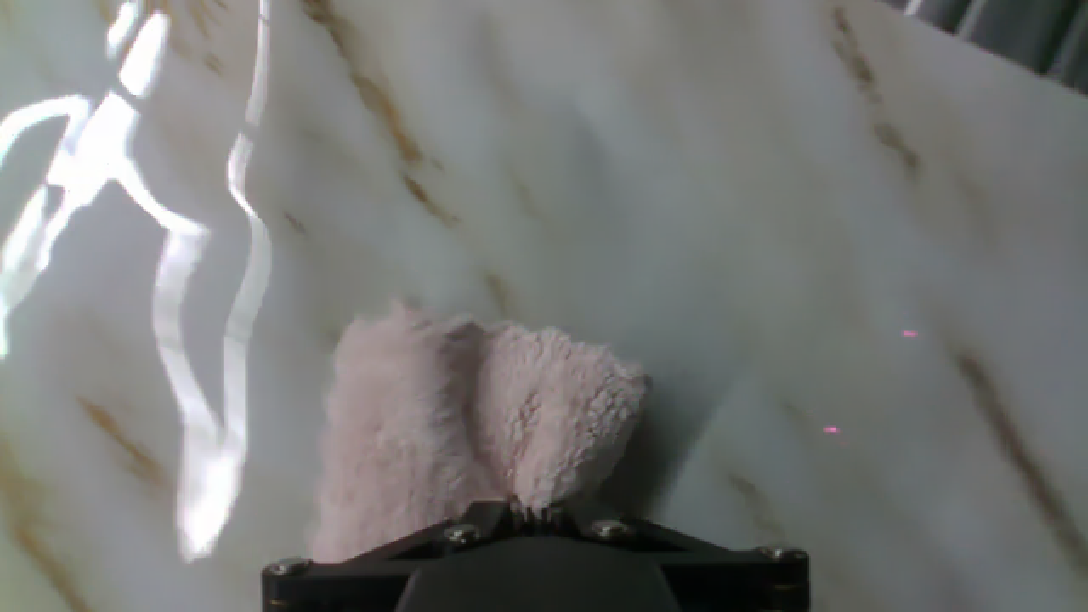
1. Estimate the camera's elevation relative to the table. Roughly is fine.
28 centimeters
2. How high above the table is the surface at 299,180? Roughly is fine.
0 centimeters
